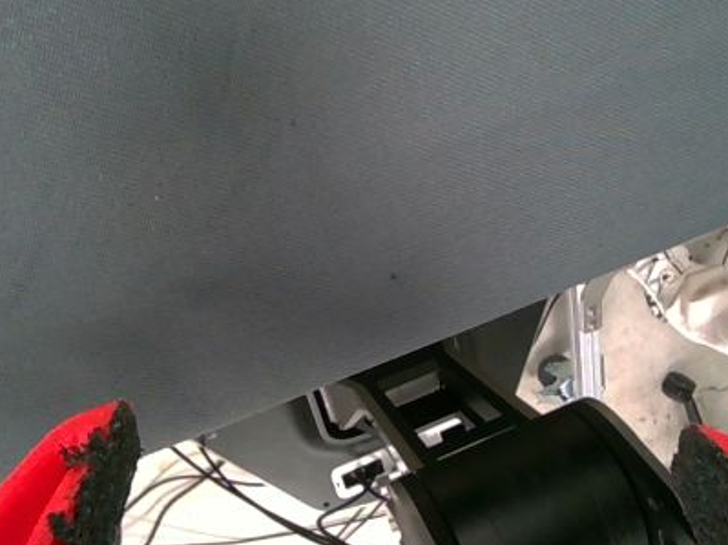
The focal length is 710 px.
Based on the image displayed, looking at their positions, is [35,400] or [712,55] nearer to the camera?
[35,400]

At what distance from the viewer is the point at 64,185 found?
16.4cm

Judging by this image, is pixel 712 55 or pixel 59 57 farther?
pixel 712 55

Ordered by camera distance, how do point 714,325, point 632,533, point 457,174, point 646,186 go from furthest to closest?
point 714,325
point 632,533
point 646,186
point 457,174

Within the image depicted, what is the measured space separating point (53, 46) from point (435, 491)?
410mm

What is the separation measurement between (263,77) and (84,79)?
0.04m

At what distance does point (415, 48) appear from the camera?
178 mm

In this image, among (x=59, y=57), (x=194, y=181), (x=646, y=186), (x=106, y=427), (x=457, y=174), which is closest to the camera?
(x=106, y=427)

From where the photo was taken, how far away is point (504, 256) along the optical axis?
213mm

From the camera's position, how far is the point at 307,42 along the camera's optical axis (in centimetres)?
16.9

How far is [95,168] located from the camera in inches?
6.50

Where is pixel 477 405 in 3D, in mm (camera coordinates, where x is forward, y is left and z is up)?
(724, -114, -135)

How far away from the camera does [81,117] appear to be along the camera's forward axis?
16.0cm

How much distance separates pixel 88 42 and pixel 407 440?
0.54m

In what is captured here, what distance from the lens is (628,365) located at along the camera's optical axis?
151.6 centimetres

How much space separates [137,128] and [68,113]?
0.01 metres

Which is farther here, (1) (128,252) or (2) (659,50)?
(2) (659,50)

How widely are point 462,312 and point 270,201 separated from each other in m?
0.07

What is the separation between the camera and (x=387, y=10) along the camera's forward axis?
17.2 centimetres

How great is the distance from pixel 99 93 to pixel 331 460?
0.86 metres

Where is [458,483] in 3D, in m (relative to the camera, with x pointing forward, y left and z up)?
(0.490, -0.065, -0.146)

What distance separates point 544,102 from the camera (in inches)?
7.73

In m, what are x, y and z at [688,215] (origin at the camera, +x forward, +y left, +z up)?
(0.229, -0.103, 0.018)
